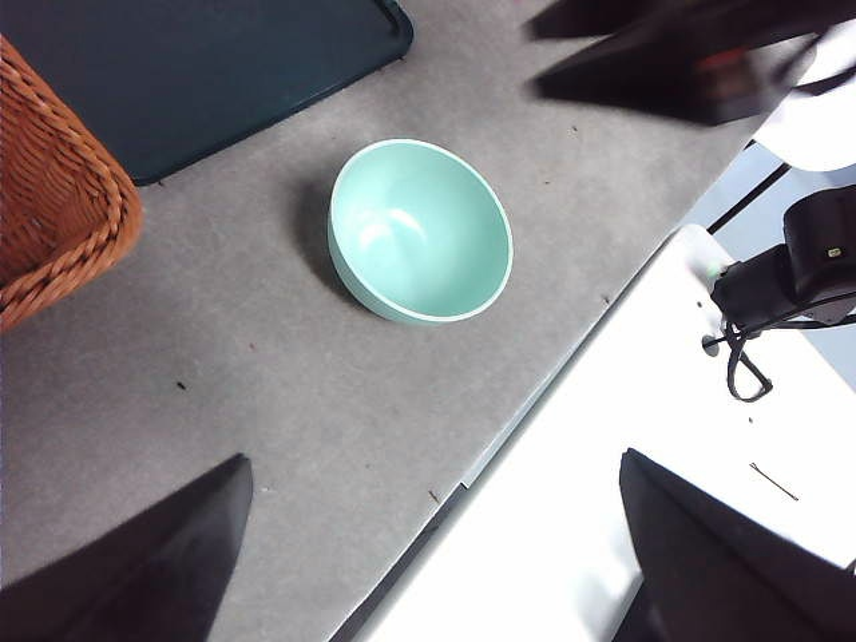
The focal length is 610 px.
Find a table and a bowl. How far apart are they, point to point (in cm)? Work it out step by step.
Table: pixel (269, 388), depth ≈ 34.8 cm
Bowl: pixel (421, 232), depth ≈ 42.6 cm
Offset in the image plane ≈ 13.3 cm
Depth offset = 42.6 − 34.8 = 7.8 cm
Straight-line distance = √(offset in the image plane² + depth offset²) = √(13.3² + 7.8²) = 15.4 cm
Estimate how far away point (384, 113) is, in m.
0.451
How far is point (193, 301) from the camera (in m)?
0.345
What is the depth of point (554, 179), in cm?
50.6
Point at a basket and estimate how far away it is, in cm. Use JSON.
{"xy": [60, 201], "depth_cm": 30.0}
